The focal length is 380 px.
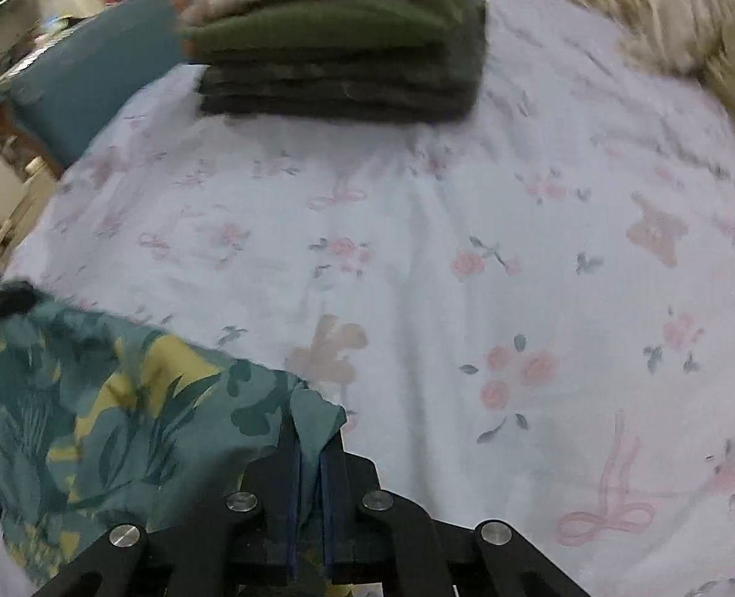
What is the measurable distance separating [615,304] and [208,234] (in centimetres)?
30.7

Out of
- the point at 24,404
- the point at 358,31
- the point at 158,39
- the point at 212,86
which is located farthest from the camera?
the point at 158,39

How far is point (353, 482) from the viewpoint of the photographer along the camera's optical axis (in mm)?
86

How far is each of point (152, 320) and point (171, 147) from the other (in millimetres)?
256

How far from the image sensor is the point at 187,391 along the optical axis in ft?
0.48

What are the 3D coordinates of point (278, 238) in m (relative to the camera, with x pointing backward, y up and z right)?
(-0.282, 0.046, -0.067)

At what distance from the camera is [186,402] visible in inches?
5.66

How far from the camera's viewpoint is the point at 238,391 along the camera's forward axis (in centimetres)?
14.1

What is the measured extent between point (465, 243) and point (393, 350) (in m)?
0.09

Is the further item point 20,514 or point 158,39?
point 158,39

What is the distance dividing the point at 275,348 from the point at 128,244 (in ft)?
0.72

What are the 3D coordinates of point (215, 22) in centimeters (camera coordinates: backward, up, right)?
(-30.4, 30.0, -14.5)

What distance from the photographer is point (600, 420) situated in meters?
0.16

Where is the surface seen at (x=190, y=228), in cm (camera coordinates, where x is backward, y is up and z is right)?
(-31.3, 6.5, -15.6)

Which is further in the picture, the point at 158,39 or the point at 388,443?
the point at 158,39

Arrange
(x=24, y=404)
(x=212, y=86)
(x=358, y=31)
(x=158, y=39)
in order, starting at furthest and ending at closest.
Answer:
(x=158, y=39), (x=212, y=86), (x=358, y=31), (x=24, y=404)

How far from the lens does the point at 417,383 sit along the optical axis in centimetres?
19.6

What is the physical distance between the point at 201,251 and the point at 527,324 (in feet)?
0.82

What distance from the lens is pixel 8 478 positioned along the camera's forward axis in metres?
0.12

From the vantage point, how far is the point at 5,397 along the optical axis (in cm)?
14.7

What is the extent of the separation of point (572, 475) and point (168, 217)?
37.8 cm

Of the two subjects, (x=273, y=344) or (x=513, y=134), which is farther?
(x=513, y=134)

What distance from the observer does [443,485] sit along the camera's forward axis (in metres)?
0.16
